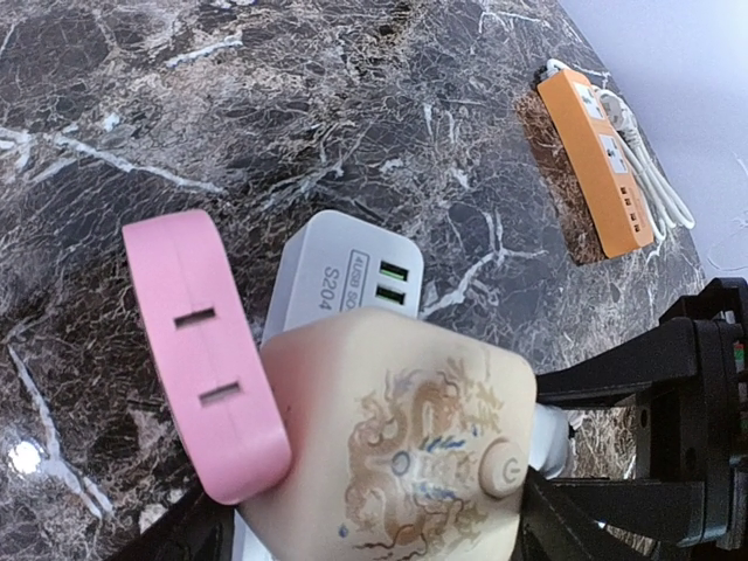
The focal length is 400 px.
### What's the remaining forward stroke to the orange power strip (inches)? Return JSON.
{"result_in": 8.9}

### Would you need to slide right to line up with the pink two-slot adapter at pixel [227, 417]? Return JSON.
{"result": false}

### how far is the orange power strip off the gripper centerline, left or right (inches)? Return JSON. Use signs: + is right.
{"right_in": 6.8}

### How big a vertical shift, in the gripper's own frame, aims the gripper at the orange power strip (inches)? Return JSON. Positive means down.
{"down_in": -3.1}

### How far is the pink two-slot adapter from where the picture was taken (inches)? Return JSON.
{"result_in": 2.1}

